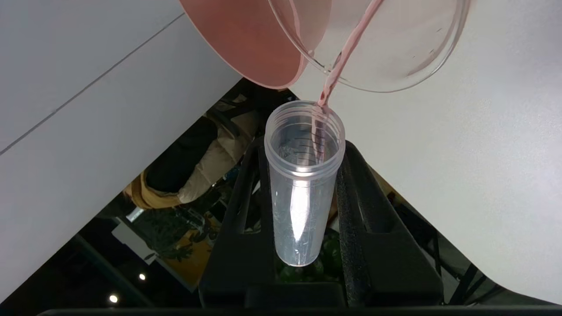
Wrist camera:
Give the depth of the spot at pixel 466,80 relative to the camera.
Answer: 20.9 cm
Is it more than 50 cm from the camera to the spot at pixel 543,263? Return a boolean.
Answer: false
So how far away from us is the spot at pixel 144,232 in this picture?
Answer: 344.4 cm
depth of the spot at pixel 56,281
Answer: 291.0 cm
